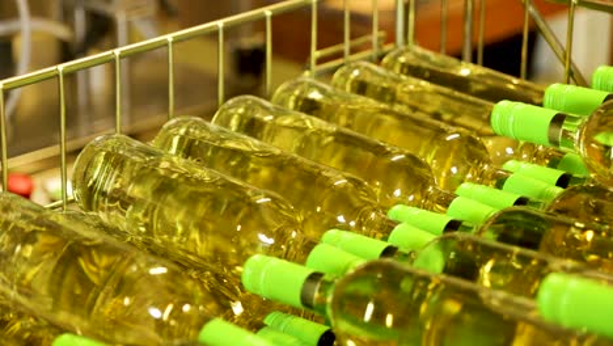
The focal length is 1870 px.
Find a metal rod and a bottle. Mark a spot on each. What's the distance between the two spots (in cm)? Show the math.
Metal rod: pixel (62, 138), depth ≈ 158.6 cm
Bottle: pixel (396, 130), depth ≈ 166.8 cm
Gap across the image ≈ 28.7 cm
Depth gap = 166.8 − 158.6 = 8.2 cm
Total distance = √(gap across the image² + depth gap²) = √(28.7² + 8.2²) = 29.8 cm
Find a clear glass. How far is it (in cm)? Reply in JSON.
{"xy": [280, 177], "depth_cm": 156.5}
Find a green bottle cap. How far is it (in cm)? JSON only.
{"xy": [521, 121], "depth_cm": 151.9}
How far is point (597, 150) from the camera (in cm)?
145.8
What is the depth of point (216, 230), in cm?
148.1
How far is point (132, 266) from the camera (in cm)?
138.8
